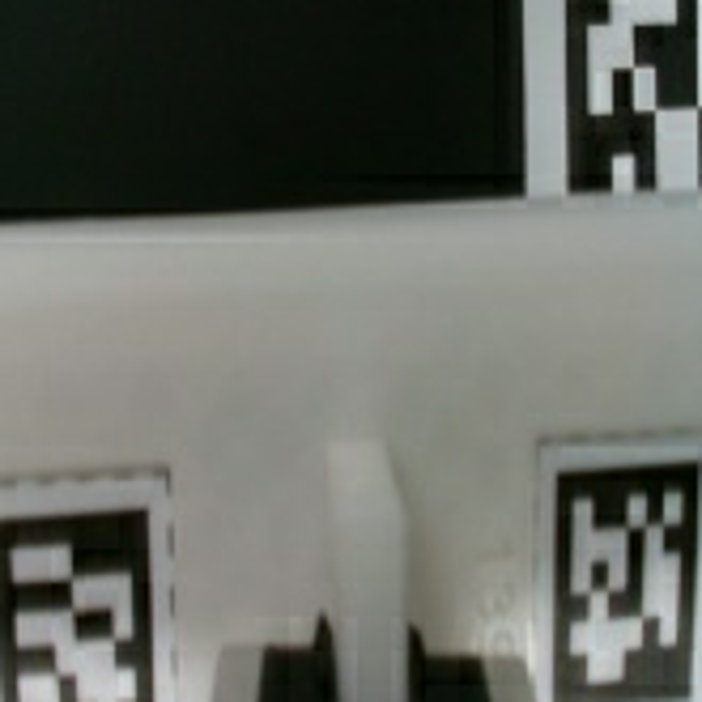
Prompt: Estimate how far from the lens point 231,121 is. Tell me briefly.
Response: Depth: 15.0 centimeters.

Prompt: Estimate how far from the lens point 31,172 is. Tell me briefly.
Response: Depth: 14.1 centimeters.

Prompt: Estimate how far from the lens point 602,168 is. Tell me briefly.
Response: Depth: 17.1 centimeters.

